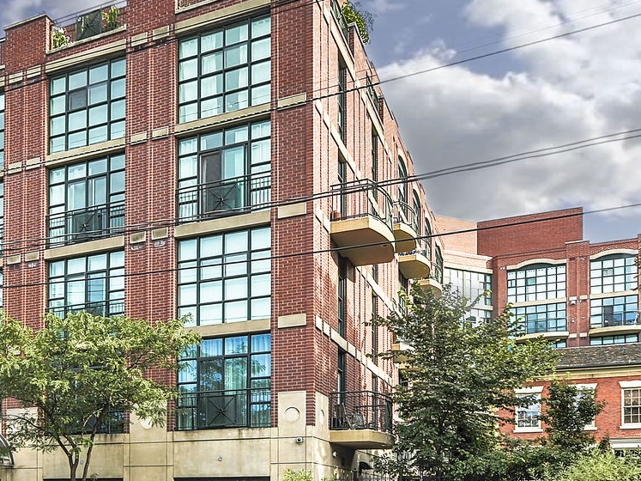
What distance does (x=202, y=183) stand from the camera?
2985cm

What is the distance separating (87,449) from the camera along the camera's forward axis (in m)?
29.1

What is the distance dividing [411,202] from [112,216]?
68.4 feet

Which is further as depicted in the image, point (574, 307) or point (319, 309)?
point (574, 307)

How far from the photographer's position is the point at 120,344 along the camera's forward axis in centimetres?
2493

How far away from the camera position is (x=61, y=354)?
976 inches

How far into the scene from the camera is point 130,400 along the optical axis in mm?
25177

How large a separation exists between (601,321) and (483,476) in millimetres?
48214

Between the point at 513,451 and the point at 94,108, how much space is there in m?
15.6

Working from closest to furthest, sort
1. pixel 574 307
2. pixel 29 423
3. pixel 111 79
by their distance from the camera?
pixel 29 423 → pixel 111 79 → pixel 574 307

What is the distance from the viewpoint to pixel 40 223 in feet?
105

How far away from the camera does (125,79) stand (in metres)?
31.4

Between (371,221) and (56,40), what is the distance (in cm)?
1182

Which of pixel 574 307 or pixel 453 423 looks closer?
pixel 453 423

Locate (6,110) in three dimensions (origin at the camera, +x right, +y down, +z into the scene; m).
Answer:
(-10.05, -4.16, 33.13)

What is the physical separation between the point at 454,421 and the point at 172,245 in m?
9.12

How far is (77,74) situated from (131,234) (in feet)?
18.7

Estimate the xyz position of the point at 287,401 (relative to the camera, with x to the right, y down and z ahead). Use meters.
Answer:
(-0.86, 4.16, 27.54)

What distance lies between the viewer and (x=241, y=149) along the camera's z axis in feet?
96.4

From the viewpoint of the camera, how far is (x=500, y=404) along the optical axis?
28898 millimetres

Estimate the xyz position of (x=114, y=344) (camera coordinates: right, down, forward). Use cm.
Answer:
(-487, 246, 2480)

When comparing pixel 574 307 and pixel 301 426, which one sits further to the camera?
pixel 574 307

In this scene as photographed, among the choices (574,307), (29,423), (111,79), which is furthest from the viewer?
(574,307)
